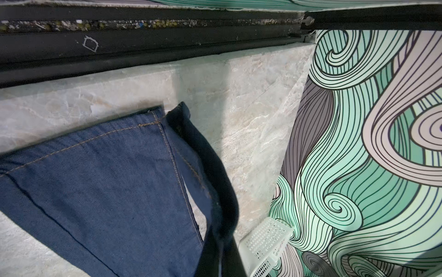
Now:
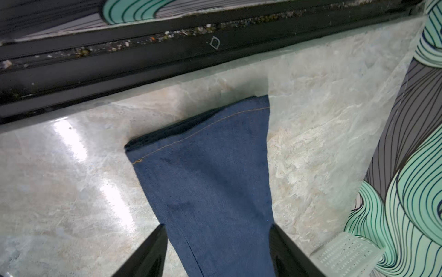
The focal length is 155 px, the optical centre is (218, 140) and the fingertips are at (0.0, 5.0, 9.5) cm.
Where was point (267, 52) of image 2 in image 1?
[154, 65]
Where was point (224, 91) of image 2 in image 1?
[96, 107]
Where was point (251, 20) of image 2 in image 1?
[143, 23]
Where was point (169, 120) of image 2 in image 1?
[4, 144]
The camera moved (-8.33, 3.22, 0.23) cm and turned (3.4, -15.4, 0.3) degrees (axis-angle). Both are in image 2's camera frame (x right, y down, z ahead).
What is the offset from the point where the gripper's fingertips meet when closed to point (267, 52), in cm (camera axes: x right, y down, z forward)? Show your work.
Same point in image 1: (154, 65)
Lens distortion: small
With the camera's turn undone = (154, 65) rotated by (-3.4, 15.4, -0.3) degrees = (200, 81)
Parallax in x = 200 - 267 = -67 px
Pixels from centre = 200 - 218 = -18 px
Depth = (focal length * move right - pixels from centre * move ahead) / parallax = (155 * (-8.33) - (-18) * 0.23) / (-67) = (-1291.15 - (-4.14)) / (-67) = -1287.01 / (-67) = 19.2 cm
Right of the camera ≈ 6.2 cm
Down from the camera ≈ -10.2 cm
Offset = (right, down, depth) - fingertips = (6.2, -10.2, 19.2) - (0.0, 5.0, 9.5) = (6.2, -15.2, 9.7) cm
Between the fingers? no
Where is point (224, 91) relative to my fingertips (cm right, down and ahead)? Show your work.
Same point in image 1: (96, 107)
Lens distortion: small
With the camera's turn undone = (96, 107) rotated by (-3.4, 15.4, -0.3) degrees = (153, 121)
Parallax in x = 153 - 224 = -71 px
Pixels from centre = 153 - 218 = -65 px
Depth = (focal length * move right - pixels from centre * move ahead) / parallax = (155 * (-8.33) - (-65) * 0.23) / (-71) = (-1291.15 - (-14.95)) / (-71) = -1276.2 / (-71) = 18.0 cm
Right of the camera ≈ 0.7 cm
Down from the camera ≈ -5.4 cm
Offset = (right, down, depth) - fingertips = (0.7, -5.4, 18.0) - (0.0, 5.0, 9.5) = (0.7, -10.4, 8.5) cm
Between the fingers? no
